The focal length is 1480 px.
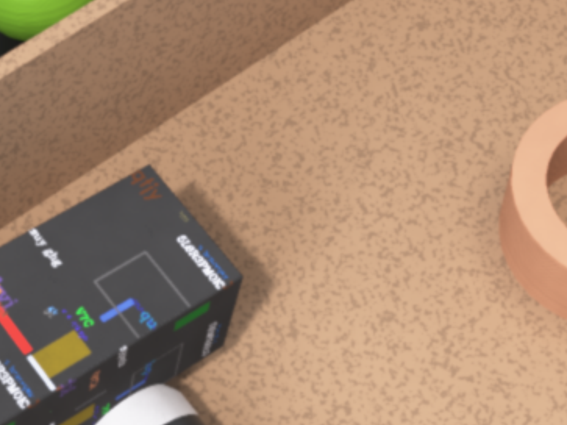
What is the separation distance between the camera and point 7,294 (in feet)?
2.001

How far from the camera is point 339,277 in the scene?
0.742 m

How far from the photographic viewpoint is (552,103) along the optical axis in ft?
2.600

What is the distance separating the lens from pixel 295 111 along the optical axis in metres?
0.790

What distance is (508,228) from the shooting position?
73.0cm

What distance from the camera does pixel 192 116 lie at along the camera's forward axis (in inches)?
31.04
